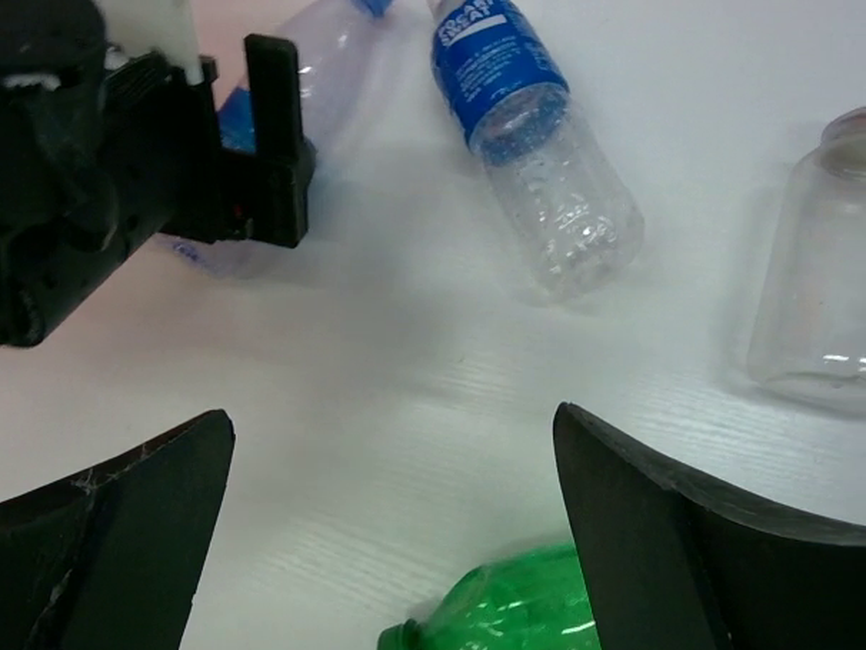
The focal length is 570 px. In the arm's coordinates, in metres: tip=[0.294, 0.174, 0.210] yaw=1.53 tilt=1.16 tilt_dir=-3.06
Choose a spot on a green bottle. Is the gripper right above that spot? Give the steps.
Green bottle: at (515, 625)
Going straight down, the gripper lands at: (497, 463)
Offset right in the image ~ 0.010 m
Offset up in the image ~ -0.077 m
Image right, in the arm's axes = (cos(yaw), sin(yaw)) = (cos(1.53), sin(1.53)) = (0.041, 0.999)
Image up, in the arm's axes = (-sin(yaw), cos(yaw)) = (-0.999, 0.041)
Move = offset right * image right + offset up * image up = 0.010 * (0.041, 0.999) + (-0.077) * (-0.999, 0.041) = (0.077, 0.007) m
New position = tip + move = (0.294, 0.174) + (0.077, 0.007) = (0.371, 0.181) m
Distance to move = sqrt(0.077**2 + 0.007**2) = 0.077 m
Lined up (within 0.02 m)? 0.077 >= 0.02, so no
